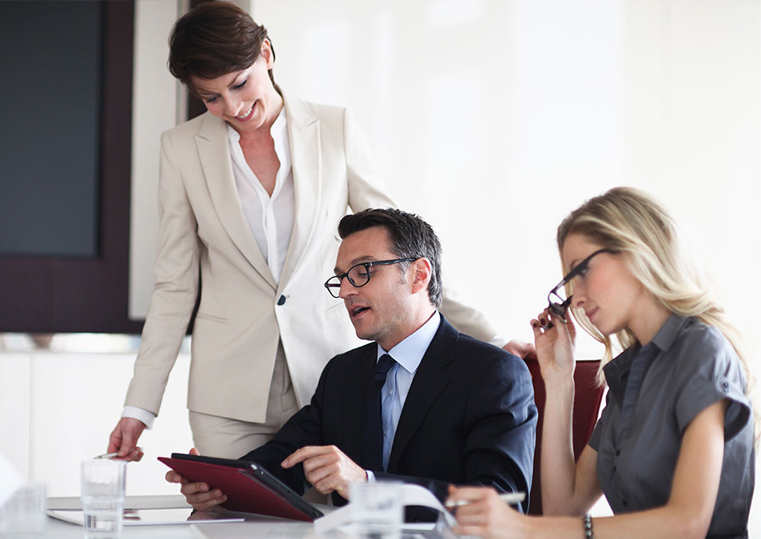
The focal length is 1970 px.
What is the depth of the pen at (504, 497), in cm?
268.6
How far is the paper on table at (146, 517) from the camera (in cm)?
289.6
